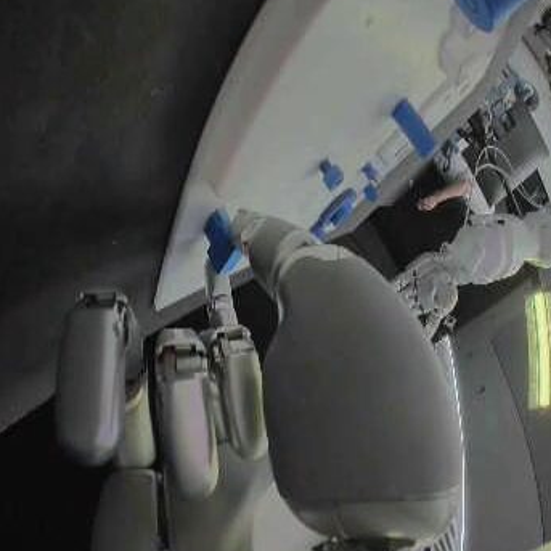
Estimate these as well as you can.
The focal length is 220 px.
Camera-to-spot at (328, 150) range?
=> approx. 13 cm
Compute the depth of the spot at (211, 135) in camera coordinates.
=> approx. 9 cm
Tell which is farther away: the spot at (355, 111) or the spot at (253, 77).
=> the spot at (355, 111)
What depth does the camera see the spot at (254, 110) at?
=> approx. 7 cm
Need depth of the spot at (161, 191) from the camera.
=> approx. 10 cm
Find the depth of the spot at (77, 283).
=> approx. 9 cm
